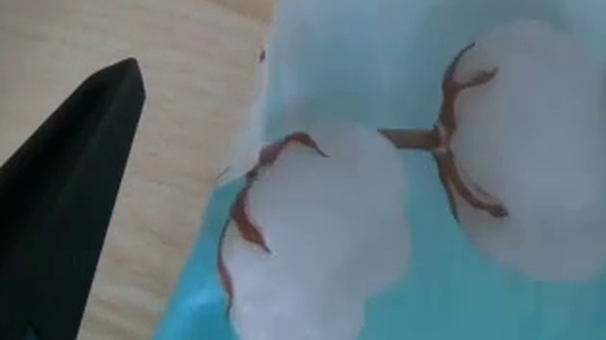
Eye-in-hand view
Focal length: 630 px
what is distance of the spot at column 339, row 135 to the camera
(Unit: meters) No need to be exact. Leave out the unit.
0.12
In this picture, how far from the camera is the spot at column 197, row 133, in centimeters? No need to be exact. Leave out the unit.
20
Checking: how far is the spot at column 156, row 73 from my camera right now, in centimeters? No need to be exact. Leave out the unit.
20
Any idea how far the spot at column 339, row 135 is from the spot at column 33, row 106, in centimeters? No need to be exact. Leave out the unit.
12
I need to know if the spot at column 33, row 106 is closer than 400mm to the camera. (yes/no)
yes
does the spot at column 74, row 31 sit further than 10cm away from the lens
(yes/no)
yes
